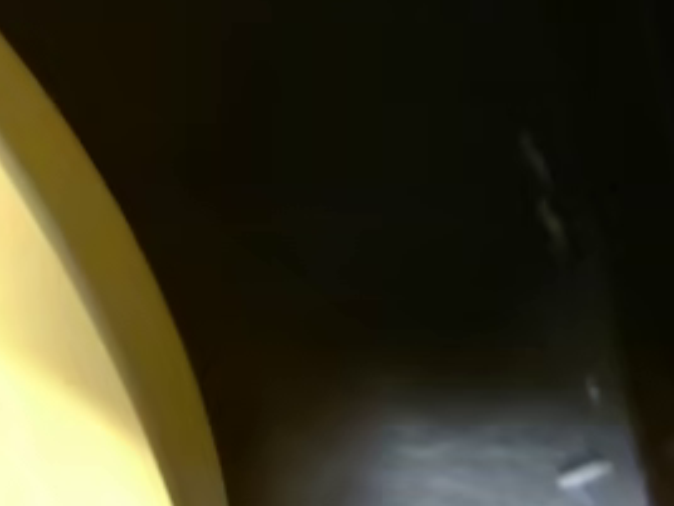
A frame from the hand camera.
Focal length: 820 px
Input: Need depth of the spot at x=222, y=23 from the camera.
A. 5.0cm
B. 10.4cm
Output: B
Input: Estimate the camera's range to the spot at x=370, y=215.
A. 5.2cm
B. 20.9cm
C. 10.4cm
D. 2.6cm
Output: C
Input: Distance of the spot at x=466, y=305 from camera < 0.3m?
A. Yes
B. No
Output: A
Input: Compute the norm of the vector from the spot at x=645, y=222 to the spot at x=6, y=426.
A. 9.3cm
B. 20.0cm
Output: A
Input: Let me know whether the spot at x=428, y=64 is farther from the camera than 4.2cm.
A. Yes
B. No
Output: A
